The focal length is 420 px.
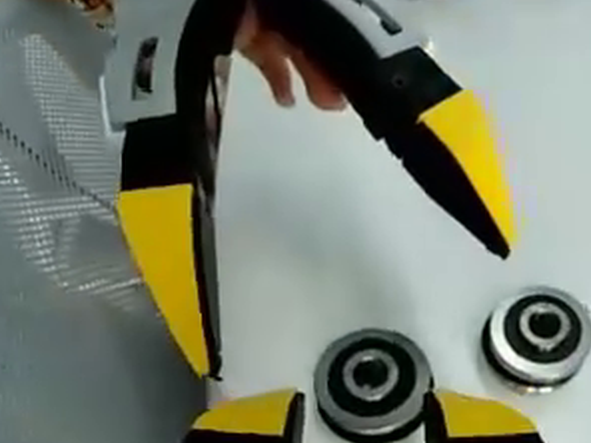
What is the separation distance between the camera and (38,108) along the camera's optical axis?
0.226 m

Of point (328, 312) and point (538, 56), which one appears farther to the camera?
point (538, 56)

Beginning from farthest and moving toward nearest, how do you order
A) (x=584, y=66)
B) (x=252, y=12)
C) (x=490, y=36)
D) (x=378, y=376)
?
1. (x=490, y=36)
2. (x=584, y=66)
3. (x=252, y=12)
4. (x=378, y=376)

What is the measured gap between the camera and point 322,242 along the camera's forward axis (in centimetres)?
21.5

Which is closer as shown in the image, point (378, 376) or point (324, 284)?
point (378, 376)

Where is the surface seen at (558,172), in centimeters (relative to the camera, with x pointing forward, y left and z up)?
(21.1, -15.2, 2.6)

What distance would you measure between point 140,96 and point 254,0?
0.220 feet

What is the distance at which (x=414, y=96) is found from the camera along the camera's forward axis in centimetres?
11.5

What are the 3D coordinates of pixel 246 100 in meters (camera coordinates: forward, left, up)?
(0.357, 0.045, 0.104)

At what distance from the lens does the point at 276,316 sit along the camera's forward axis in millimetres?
189

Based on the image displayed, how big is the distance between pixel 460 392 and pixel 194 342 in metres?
0.103

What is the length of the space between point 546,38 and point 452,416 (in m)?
0.413

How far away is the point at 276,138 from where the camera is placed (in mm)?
299

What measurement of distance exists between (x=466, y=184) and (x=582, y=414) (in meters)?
0.103

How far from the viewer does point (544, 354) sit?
0.124 metres

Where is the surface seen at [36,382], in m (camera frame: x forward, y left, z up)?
(0.155, 0.119, -0.073)

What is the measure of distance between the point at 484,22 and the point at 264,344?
42.0 cm

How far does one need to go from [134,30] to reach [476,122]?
0.112 m

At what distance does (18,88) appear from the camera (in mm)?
215

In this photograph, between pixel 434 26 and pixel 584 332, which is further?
pixel 434 26

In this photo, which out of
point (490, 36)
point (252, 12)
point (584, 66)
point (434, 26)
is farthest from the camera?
point (434, 26)

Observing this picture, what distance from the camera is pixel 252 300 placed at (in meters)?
0.199

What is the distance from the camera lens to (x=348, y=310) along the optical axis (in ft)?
0.598
